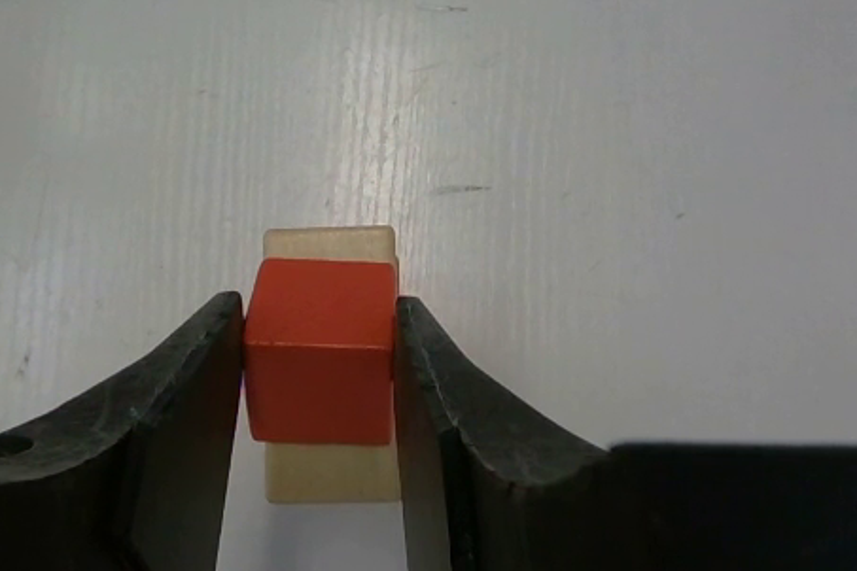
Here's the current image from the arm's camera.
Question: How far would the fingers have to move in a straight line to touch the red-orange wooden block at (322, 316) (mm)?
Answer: 3

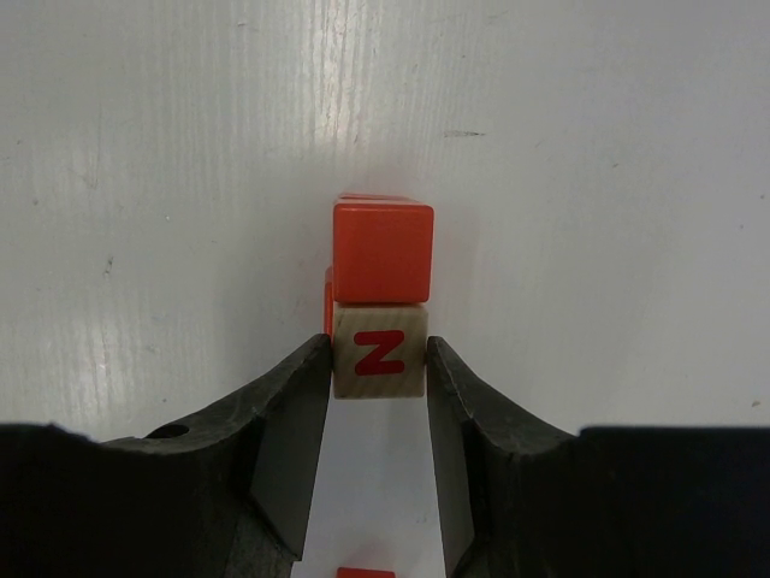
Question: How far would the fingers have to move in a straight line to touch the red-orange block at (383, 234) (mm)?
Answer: 36

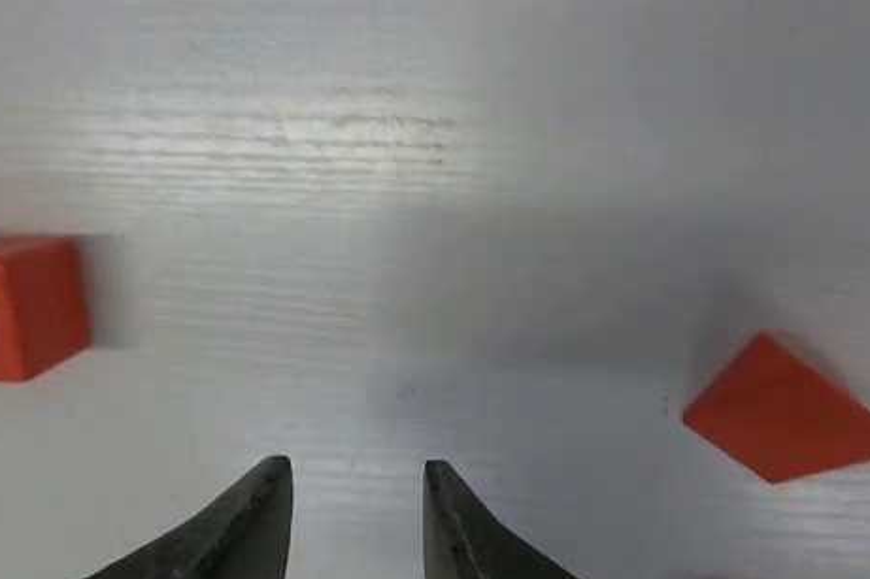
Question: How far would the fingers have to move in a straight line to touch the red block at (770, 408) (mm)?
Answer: 90

